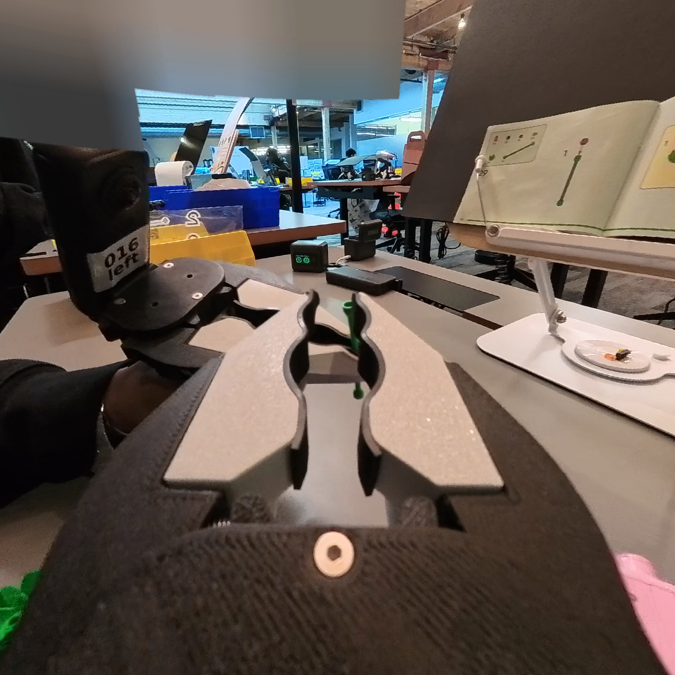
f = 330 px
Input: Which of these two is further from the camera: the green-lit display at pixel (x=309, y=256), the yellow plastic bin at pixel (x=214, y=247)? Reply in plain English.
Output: The green-lit display.
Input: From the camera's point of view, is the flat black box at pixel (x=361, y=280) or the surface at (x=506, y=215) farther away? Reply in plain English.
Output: It would be the flat black box at pixel (x=361, y=280).
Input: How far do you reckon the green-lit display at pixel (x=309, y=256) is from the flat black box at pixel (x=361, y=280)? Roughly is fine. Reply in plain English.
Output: approx 0.17m
